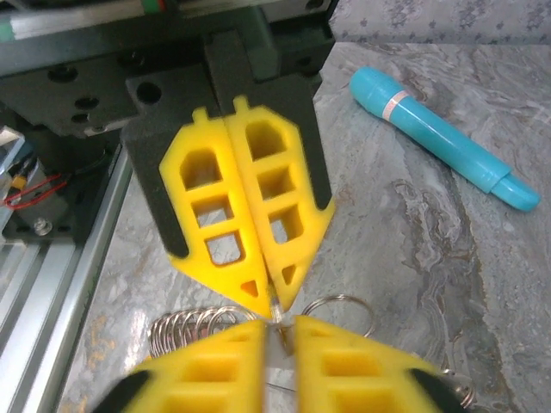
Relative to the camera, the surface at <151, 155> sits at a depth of 3 inches.
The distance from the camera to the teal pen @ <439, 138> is 14 inches.
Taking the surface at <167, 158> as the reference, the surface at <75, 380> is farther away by 5 inches.
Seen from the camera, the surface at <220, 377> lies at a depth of 3 inches.
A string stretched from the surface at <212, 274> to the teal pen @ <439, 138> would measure 13 inches.
